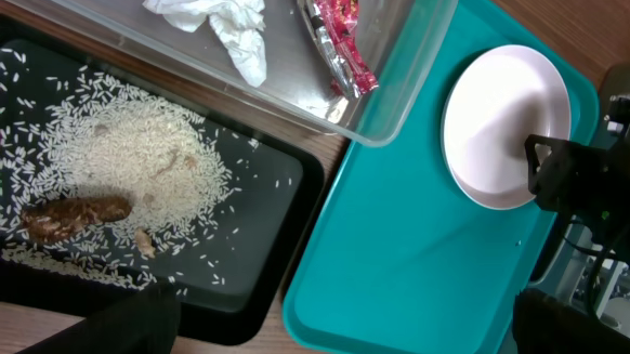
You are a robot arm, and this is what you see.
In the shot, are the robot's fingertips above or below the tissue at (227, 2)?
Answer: Below
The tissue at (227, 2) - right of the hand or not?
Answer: Nope
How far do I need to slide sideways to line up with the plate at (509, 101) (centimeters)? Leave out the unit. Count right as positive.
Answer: 18.9
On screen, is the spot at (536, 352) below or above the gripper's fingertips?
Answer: Below
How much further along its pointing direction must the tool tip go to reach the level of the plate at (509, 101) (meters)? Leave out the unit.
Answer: 0.339
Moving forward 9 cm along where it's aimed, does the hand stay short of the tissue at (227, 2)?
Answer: Yep
